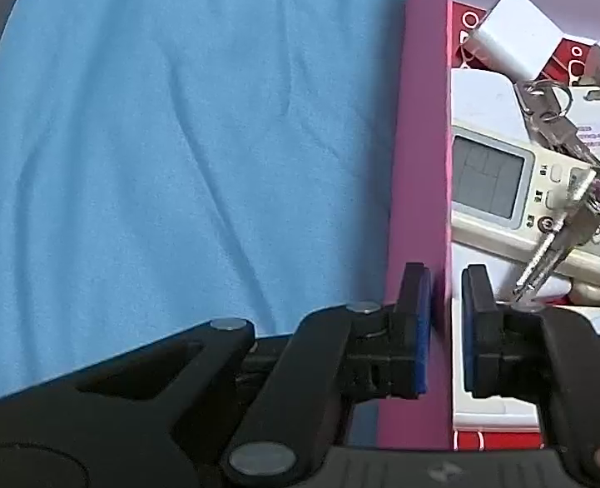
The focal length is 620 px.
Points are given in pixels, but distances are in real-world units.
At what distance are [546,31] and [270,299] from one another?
0.20 metres

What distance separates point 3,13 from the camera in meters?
0.31

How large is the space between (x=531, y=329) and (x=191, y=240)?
18.8cm

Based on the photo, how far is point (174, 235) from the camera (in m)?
0.27

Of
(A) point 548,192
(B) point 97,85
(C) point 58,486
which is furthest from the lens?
(B) point 97,85

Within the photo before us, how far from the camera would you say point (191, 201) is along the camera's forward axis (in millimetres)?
273

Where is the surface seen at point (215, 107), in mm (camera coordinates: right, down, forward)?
(-42, -64, 296)

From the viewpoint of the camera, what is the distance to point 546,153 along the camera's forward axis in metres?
0.25

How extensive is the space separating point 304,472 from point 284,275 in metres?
0.20

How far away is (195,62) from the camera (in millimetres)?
306

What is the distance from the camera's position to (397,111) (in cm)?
30.3

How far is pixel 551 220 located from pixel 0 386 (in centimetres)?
23.7

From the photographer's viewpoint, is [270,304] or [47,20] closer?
[270,304]

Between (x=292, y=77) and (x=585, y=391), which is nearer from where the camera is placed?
(x=585, y=391)

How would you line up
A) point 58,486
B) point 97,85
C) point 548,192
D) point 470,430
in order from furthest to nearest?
point 97,85 → point 548,192 → point 470,430 → point 58,486

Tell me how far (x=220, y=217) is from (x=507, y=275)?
0.404 ft

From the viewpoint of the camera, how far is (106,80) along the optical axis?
0.30m

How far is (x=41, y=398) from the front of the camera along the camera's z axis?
2.98 inches

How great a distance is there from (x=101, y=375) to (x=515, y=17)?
0.29 meters

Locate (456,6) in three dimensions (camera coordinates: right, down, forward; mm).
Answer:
(84, -131, 318)

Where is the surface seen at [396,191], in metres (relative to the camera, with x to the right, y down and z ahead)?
(0.040, -0.022, 0.254)

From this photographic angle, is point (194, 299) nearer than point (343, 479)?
No

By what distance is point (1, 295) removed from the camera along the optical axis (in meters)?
0.25
